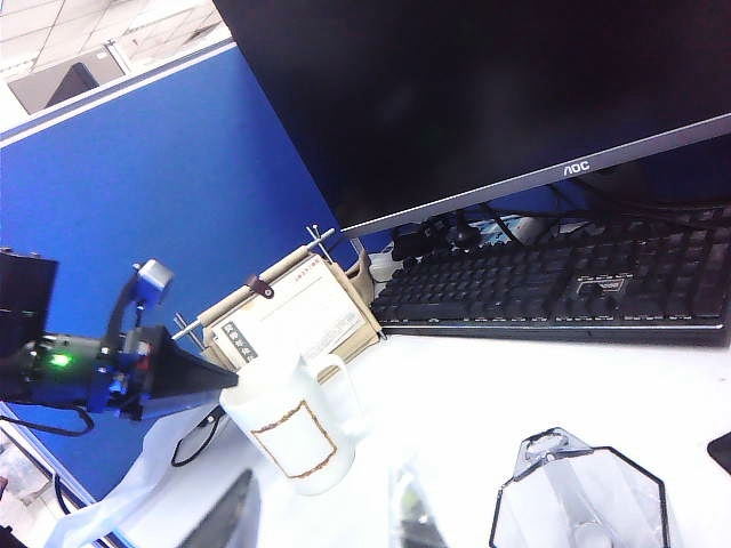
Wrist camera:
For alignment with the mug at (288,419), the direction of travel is left.
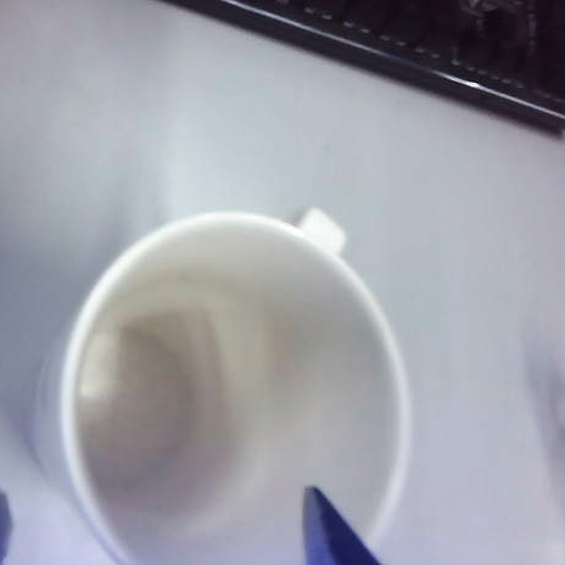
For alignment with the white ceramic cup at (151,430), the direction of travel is left.
